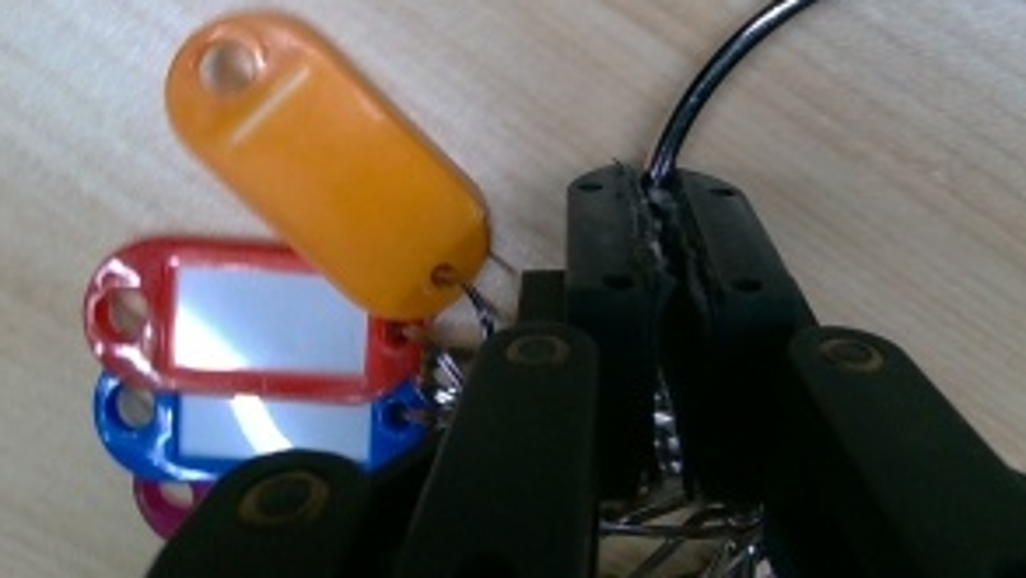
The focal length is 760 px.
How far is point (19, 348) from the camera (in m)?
0.111
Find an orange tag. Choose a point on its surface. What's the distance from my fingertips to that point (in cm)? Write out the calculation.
Where the fingertips would meet: pixel (647, 250), depth ≈ 11.2 cm
Orange tag: pixel (285, 124), depth ≈ 9.9 cm
Ahead = object depth - fingertip depth = 9.9 - 11.2 = -1.3 cm
Right of the fingertips ≈ -4.8 cm
Down from the fingertips ≈ -1.7 cm
Straight-line distance = √(ahead² + right² + down²) = √((-1.3)² + (-4.8)² + (-1.7)²) = 5.3 cm
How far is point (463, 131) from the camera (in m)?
0.105
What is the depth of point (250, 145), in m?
0.099
